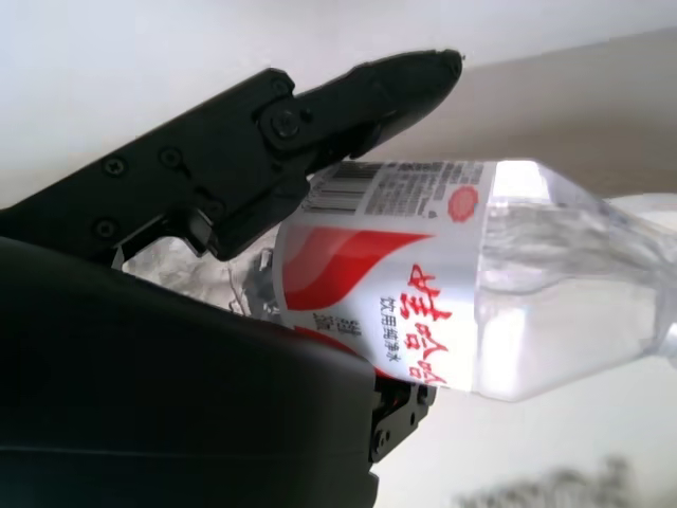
Input: How far is the point at (31,224) from me, looking through this camera?
Output: approximately 63 mm
Input: How far is the point at (125,173) from me, looking through this camera?
Output: approximately 69 mm
Input: How far is the point at (232,158) from me, looking through this camera?
Output: approximately 77 mm
Input: How far is the point at (143,161) from me, looking through this camera?
Output: approximately 71 mm
Input: How far is the point at (249,174) from me, looking through this camera?
Output: approximately 78 mm
Input: How far is the point at (336,114) from me, looking through this camera?
Output: approximately 85 mm
